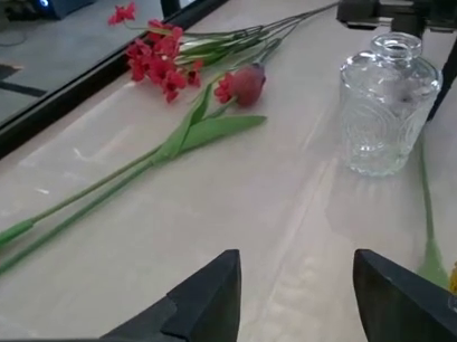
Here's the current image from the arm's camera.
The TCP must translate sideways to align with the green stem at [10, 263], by 0.190 m left.
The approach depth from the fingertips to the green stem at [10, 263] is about 0.128 m.
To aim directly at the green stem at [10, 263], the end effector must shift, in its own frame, down.
